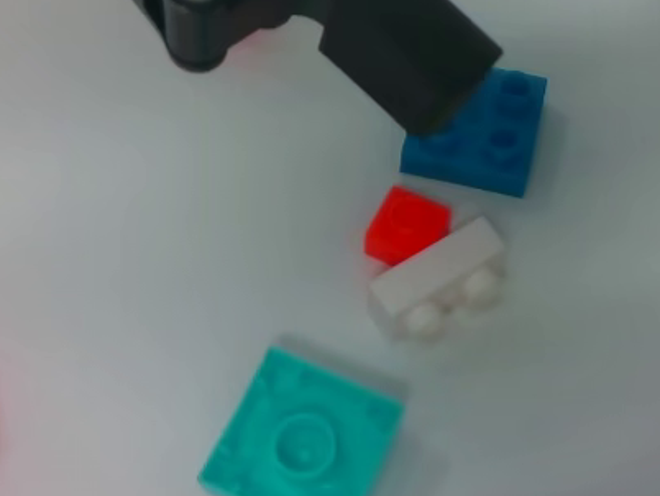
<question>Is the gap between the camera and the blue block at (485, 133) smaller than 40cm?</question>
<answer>yes</answer>
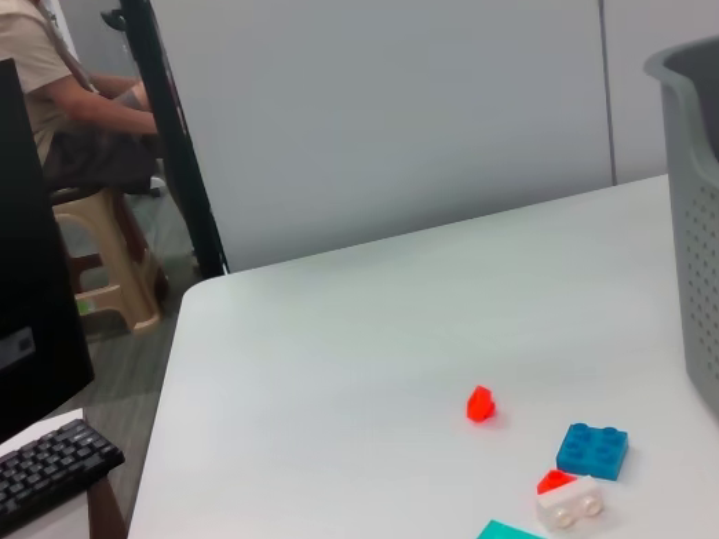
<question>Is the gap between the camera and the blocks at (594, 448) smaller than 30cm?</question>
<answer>no</answer>
